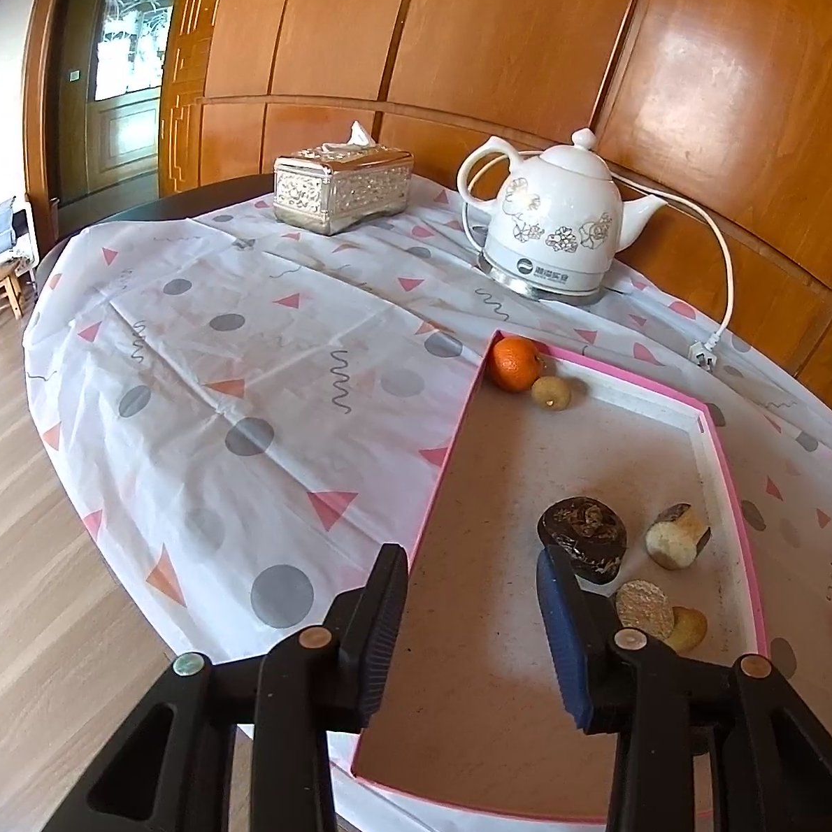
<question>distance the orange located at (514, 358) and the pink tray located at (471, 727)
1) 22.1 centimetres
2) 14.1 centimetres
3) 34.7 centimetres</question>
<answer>1)</answer>
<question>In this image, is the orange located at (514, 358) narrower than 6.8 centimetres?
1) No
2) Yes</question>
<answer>2)</answer>
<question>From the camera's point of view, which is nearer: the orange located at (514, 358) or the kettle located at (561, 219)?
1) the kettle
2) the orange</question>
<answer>2)</answer>
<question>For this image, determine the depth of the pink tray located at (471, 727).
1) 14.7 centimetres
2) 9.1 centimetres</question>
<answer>1)</answer>
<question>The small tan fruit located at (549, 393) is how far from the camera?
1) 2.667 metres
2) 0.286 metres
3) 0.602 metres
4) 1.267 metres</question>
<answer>2)</answer>
